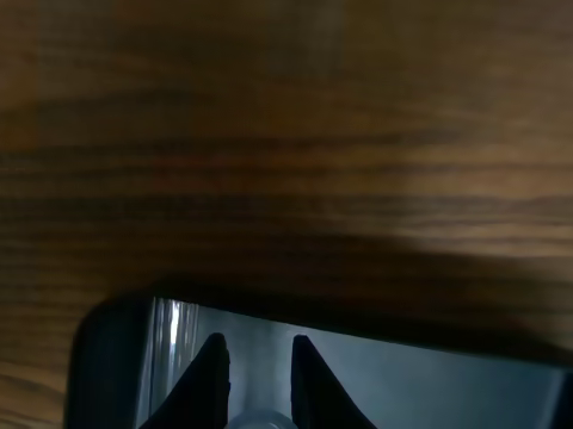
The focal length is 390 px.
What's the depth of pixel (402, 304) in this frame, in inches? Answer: 6.2
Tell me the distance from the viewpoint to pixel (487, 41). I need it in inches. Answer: 5.9
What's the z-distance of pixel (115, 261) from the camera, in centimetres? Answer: 15.1
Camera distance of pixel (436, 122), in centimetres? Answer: 15.3
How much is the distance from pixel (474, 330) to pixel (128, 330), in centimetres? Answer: 13.8
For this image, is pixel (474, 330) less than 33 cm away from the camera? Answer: Yes
